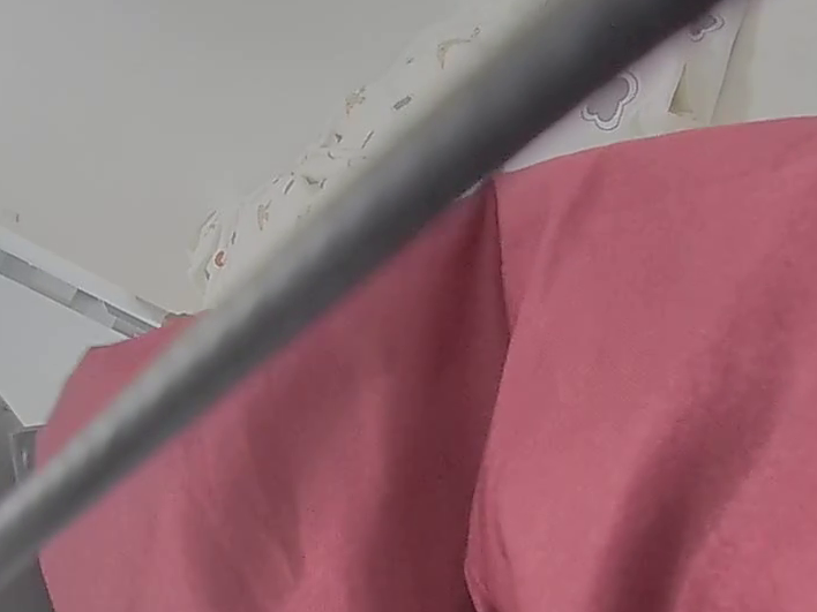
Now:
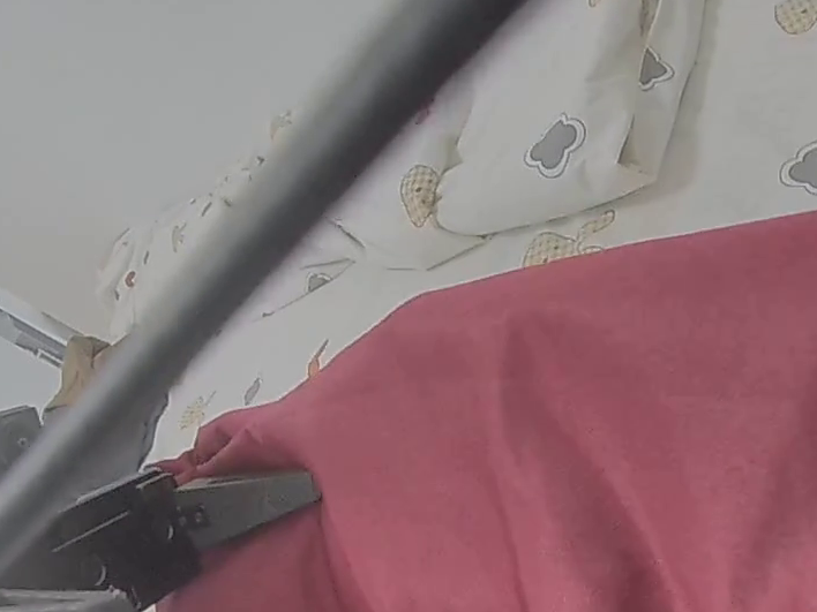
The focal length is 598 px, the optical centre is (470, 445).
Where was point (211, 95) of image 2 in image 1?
[287, 76]
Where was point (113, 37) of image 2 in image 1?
[188, 28]
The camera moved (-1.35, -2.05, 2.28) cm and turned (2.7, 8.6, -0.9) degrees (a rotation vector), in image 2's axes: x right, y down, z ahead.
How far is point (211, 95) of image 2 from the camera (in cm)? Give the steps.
Same point in image 1: (287, 76)
Lens distortion: too large to triangulate
Estimated depth ≈ 108.6 cm
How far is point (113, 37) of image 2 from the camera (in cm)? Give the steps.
Same point in image 1: (188, 28)
Lens distortion: too large to triangulate
Estimated depth ≈ 97.7 cm
